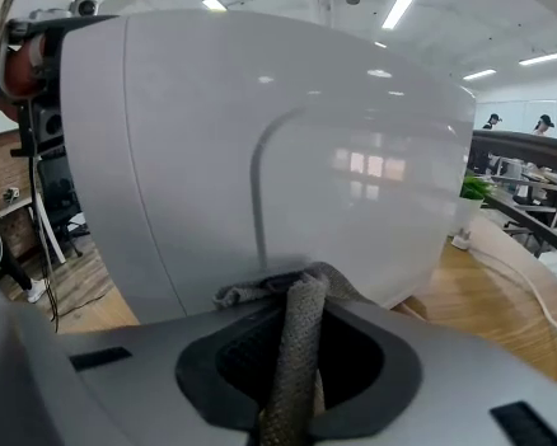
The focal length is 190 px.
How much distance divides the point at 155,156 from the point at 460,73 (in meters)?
7.34

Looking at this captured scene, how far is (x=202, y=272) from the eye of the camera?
0.11 metres

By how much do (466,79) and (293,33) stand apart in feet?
24.04

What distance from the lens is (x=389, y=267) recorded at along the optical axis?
16.1cm

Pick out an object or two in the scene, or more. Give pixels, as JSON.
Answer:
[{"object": "grey cloth", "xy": [291, 375]}]

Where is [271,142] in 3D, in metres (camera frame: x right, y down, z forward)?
(-0.004, -0.040, 0.092)

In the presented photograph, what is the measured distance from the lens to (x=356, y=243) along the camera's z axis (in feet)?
0.42

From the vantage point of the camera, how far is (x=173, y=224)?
0.329ft

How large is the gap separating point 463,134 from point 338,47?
156mm

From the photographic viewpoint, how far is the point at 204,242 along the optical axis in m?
0.10

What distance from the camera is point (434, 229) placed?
168mm

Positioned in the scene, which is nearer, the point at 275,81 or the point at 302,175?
the point at 275,81

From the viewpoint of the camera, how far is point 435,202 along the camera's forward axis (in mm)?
148

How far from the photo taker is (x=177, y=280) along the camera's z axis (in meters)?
0.11

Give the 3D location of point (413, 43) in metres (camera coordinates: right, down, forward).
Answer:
(3.477, -4.771, 3.019)

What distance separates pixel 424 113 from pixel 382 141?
0.189 feet

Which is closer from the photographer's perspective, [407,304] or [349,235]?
[349,235]
